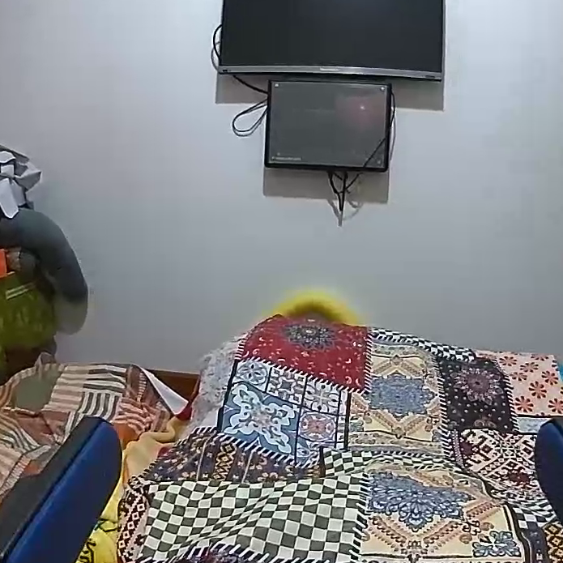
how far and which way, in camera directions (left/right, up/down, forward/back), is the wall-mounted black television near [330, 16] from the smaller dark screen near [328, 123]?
0.8 centimeters to the right / 35.7 centimeters up / 7.3 centimeters back.
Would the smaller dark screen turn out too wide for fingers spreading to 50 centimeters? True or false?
False.
